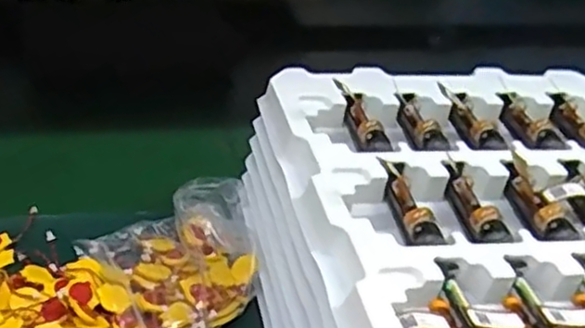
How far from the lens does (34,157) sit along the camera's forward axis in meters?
0.651

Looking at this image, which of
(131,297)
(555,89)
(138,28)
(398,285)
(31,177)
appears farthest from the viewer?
(138,28)

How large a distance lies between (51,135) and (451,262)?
428 millimetres

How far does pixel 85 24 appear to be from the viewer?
719 mm

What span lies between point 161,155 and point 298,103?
0.995 feet

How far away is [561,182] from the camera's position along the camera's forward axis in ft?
1.387

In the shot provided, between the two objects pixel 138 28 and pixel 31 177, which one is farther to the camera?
pixel 138 28

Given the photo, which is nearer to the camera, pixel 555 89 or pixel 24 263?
pixel 24 263

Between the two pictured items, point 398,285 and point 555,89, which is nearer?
point 398,285

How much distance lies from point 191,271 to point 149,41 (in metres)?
0.371

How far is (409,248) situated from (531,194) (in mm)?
99

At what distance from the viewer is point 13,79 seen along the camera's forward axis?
710 millimetres

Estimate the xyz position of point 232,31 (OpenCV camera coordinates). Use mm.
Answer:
(-71, -154, 780)

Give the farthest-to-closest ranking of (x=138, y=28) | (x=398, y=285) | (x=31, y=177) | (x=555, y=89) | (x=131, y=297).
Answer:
(x=138, y=28)
(x=31, y=177)
(x=555, y=89)
(x=131, y=297)
(x=398, y=285)

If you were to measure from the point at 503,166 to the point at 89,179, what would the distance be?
1.433 feet

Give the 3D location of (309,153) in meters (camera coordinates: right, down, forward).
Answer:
(0.009, -0.006, 0.406)

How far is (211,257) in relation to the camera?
474mm

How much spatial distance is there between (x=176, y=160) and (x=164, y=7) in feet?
0.600

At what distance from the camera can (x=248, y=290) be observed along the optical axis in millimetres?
462

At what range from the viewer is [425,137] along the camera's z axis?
429 millimetres

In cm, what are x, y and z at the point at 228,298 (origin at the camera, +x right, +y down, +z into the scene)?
(-4.3, 9.0, 45.2)

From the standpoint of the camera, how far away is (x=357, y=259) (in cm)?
34.5

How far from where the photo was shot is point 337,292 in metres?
0.343
